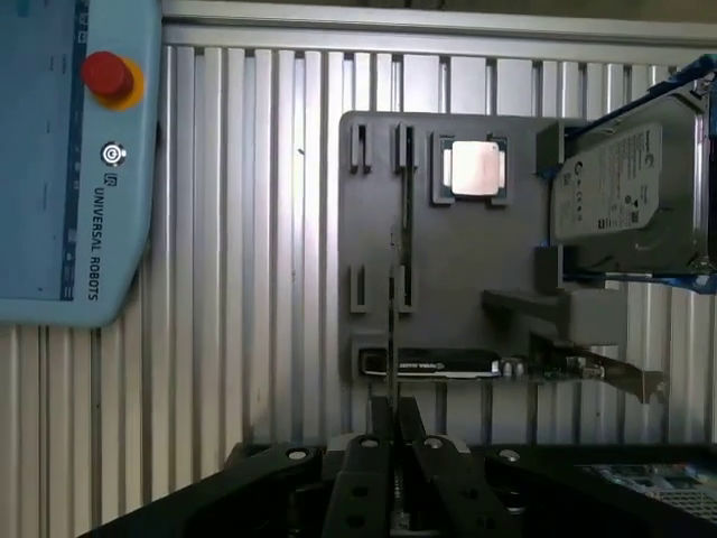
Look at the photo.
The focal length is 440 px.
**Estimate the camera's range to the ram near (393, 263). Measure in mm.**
349 mm

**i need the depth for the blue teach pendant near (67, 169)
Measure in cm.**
30.8 cm

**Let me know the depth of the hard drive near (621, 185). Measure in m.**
0.271 m

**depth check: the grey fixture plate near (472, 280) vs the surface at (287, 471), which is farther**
The grey fixture plate near (472, 280)

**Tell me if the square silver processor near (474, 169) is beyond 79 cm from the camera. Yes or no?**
No

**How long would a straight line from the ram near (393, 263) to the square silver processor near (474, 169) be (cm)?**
9.7 cm

